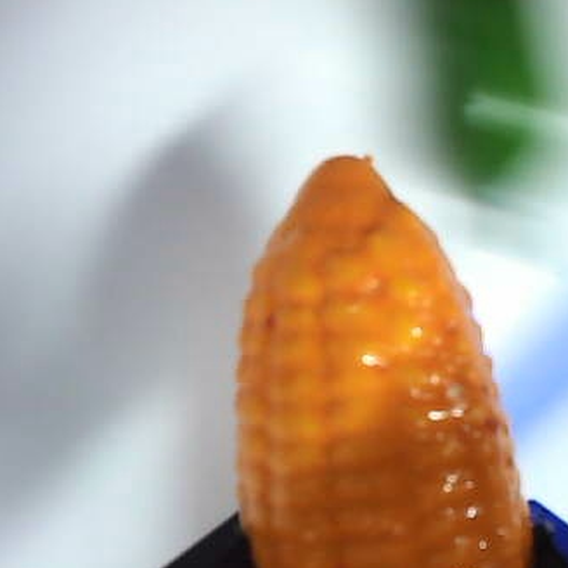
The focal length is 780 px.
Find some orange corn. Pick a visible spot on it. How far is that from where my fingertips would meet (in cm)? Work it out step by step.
Where the fingertips would meet: at (393, 528), depth ≈ 13.3 cm
Orange corn: at (378, 527), depth ≈ 10.2 cm
Forward = object depth − fingertip depth = 10.2 − 13.3 = -3.1 cm
Right of the fingertips ≈ -0.2 cm
Down from the fingertips ≈ -0.7 cm
Straight-line distance = √(forward² + right² + down²) = √((-3.1)² + (-0.2)² + (-0.7)²) = 3.2 cm
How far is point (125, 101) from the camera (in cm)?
16.8
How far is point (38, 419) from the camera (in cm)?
18.7
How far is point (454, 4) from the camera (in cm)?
18.2
